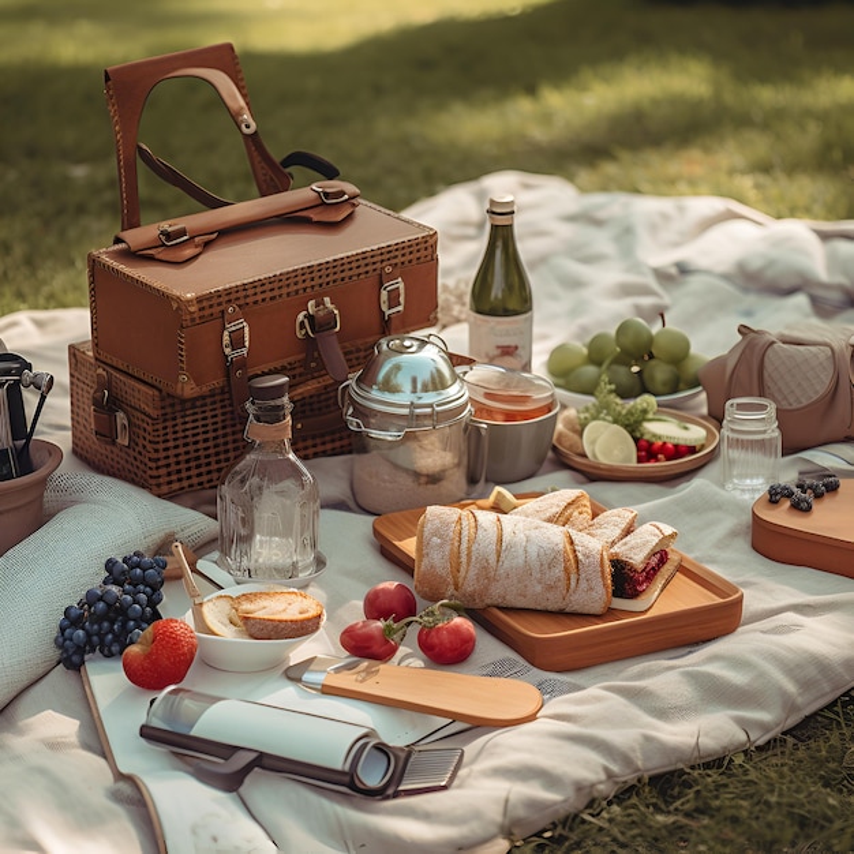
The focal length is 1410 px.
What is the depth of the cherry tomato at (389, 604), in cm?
290.6
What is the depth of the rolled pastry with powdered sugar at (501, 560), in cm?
286.1
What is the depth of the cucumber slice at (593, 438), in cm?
367.4
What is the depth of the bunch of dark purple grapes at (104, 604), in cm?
281.6
